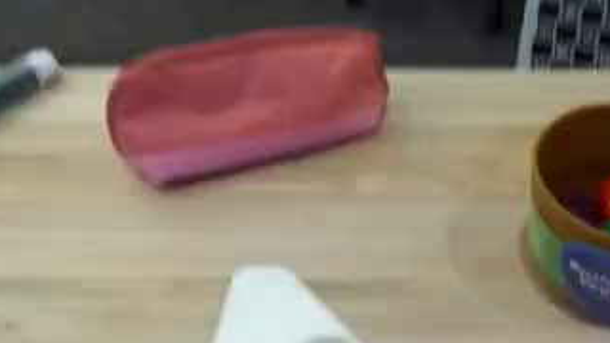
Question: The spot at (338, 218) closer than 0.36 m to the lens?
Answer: Nope.

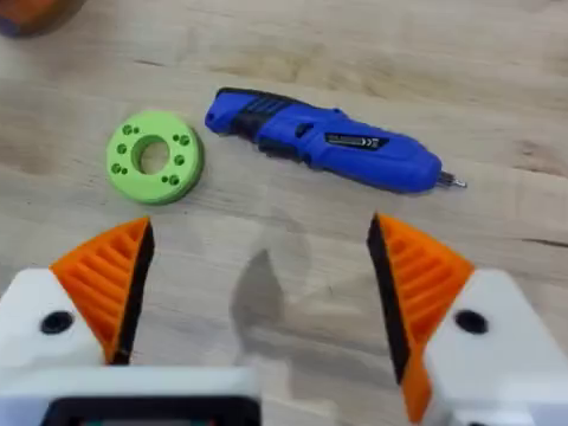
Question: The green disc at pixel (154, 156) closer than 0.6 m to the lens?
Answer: Yep.

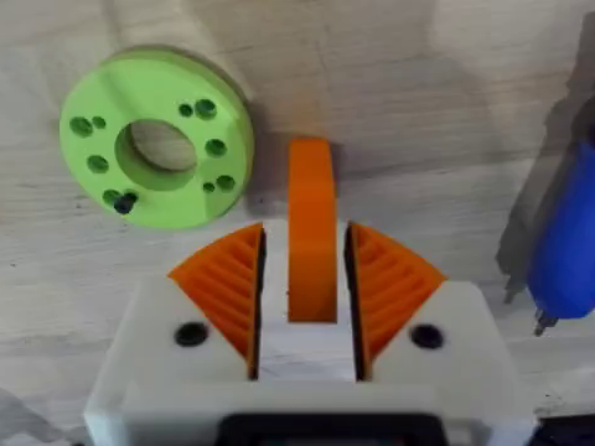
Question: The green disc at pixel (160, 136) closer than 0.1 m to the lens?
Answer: Nope.

